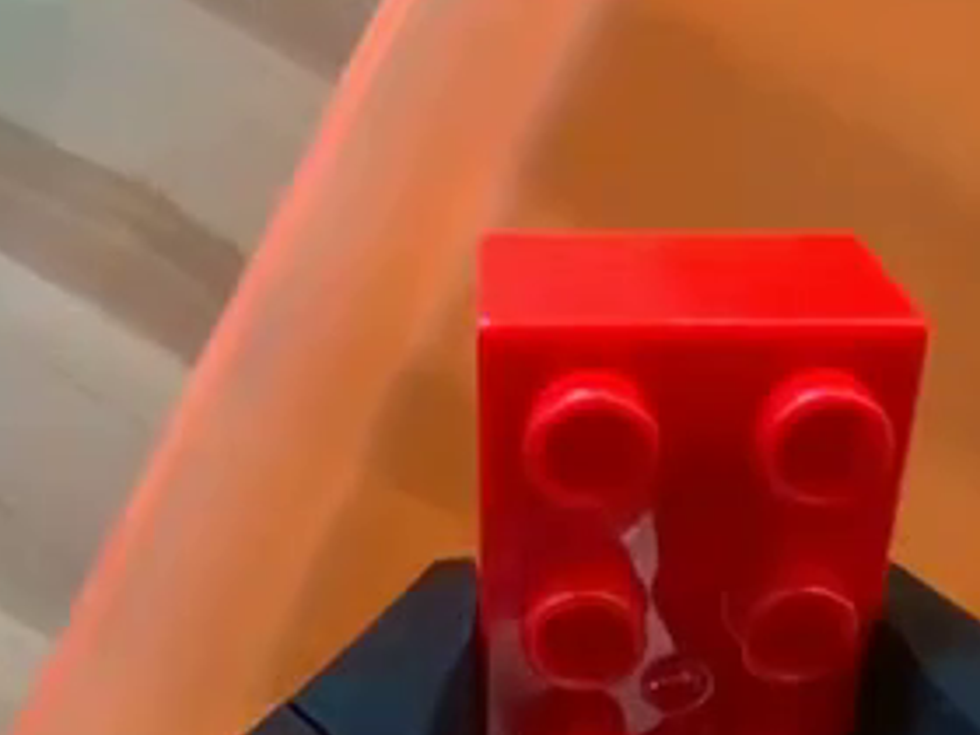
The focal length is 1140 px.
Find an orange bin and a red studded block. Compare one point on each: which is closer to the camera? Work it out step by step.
Orange bin: at (964, 22), depth: about 15.7 cm
Red studded block: at (701, 358), depth: about 7.5 cm
Comparison: 7.5 < 15.7
Closer: red studded block
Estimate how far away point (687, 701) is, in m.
0.086
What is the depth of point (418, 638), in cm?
8.5
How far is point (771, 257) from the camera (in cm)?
8.8
